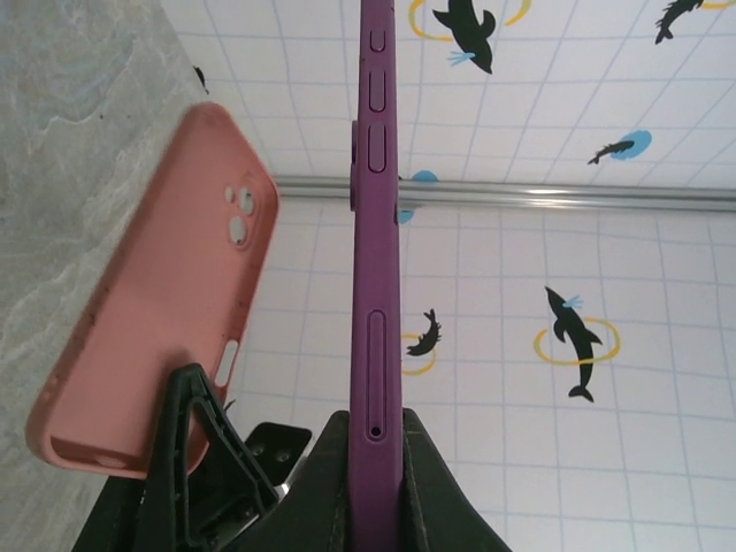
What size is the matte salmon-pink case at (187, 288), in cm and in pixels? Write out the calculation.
Real span ≈ 14.4 cm
Endpoints: (93, 471), (256, 156)
Span in pixels = √((256 - 93)² + (471 - 156)²) = 355 px
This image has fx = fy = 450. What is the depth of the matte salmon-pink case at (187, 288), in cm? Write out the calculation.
Distance from the camera = focal length · real span / span in pixels = 450 · 14.4 / 355 = 18.3 cm
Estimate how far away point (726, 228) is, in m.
0.77
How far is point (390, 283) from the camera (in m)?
0.08
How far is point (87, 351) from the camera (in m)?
0.14
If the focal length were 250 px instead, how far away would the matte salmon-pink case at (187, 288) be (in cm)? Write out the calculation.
Distance from the camera = focal length · real span / span in pixels = 250 · 14.4 / 355 = 10.1 cm
